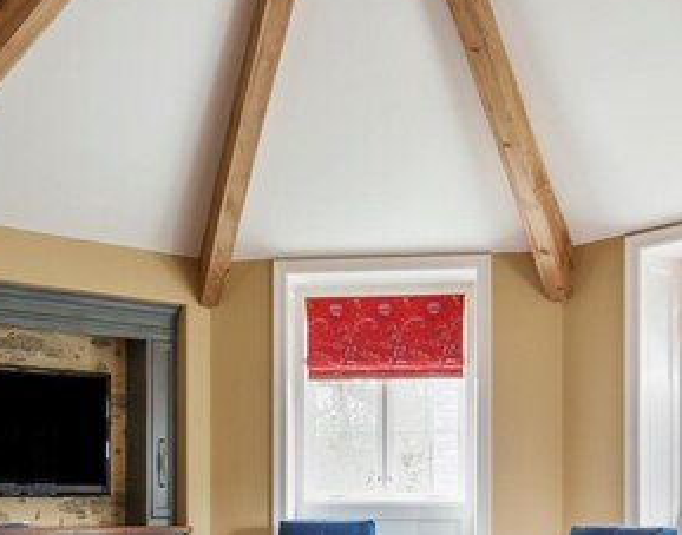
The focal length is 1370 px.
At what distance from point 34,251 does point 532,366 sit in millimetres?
2902

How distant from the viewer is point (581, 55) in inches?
259

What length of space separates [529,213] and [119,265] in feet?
7.68

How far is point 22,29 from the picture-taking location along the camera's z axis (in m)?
5.78

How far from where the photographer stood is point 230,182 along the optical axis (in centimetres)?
736

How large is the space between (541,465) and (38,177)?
3.24 m

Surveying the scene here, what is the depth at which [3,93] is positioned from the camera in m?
6.51

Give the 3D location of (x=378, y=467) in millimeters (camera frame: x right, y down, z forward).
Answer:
(226, 1220, 8397)

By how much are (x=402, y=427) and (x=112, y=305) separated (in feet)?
6.35

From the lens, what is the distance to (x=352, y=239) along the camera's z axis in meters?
8.10

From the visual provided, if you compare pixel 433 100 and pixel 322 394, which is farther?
pixel 322 394

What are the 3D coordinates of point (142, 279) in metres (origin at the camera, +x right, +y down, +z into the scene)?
(-1.16, 0.07, 7.98)

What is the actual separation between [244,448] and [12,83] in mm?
2744

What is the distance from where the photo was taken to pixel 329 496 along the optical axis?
8372mm

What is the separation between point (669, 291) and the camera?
7.83 metres

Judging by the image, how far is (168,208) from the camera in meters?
7.77

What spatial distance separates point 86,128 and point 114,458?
2184 mm

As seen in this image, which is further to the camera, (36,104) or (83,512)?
(83,512)

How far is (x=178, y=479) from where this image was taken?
804 centimetres

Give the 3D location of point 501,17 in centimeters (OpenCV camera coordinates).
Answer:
(75, -117, 652)
